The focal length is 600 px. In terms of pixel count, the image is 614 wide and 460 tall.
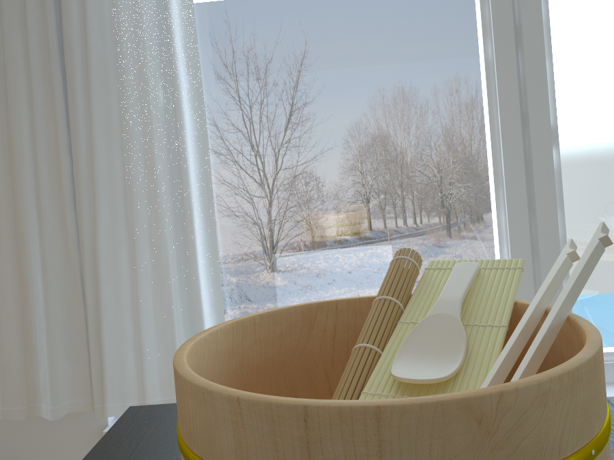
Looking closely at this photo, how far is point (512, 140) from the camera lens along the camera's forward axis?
1.86m

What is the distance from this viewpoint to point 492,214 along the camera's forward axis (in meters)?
1.91

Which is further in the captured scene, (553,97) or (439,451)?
(553,97)

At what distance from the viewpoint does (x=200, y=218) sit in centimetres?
180

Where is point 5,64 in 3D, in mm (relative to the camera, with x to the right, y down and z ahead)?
(-889, -489, 1752)

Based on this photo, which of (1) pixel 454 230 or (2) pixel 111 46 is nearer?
(2) pixel 111 46

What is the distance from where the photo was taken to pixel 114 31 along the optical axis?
174 cm

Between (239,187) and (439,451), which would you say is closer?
(439,451)

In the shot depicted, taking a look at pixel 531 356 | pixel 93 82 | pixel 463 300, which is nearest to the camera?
pixel 531 356

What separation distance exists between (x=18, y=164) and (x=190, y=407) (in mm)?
1532

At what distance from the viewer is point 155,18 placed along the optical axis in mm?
1779

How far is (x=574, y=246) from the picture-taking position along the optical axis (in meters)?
0.69

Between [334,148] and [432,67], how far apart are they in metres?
0.40

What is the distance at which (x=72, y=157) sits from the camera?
175 centimetres

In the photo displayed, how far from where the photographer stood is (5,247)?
1.80 meters

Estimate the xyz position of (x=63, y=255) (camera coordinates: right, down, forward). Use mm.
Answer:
(-722, 76, 1792)

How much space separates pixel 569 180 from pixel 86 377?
62.6 inches

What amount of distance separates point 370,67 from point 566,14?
0.63m

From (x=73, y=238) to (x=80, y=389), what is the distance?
45 centimetres

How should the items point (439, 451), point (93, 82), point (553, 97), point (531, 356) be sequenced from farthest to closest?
point (553, 97) > point (93, 82) > point (531, 356) > point (439, 451)

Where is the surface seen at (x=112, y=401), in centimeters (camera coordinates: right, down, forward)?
(-55, 49, 174)

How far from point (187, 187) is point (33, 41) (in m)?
0.63

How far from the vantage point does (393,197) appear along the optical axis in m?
1.92
